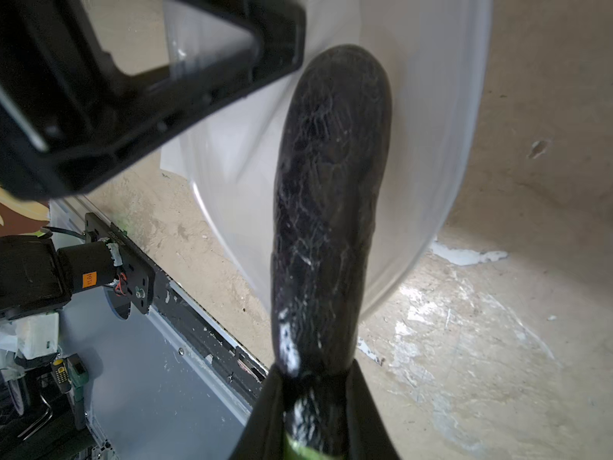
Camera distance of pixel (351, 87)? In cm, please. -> 8.1cm.
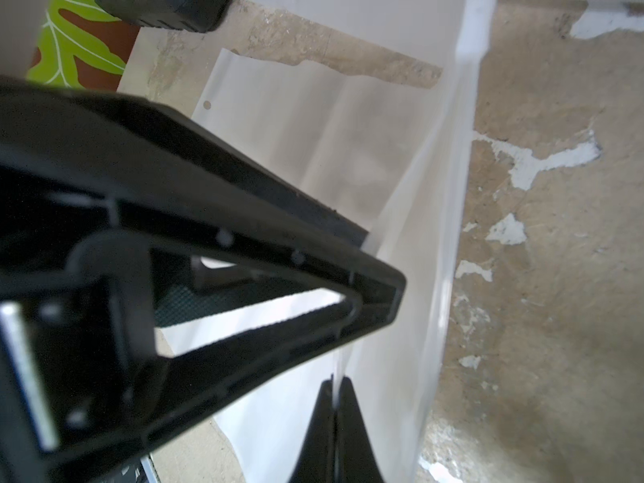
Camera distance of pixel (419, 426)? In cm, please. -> 13.1cm.
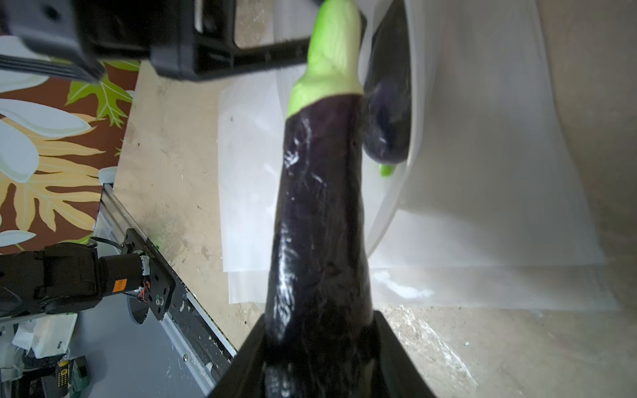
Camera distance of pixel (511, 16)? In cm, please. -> 16.4cm.
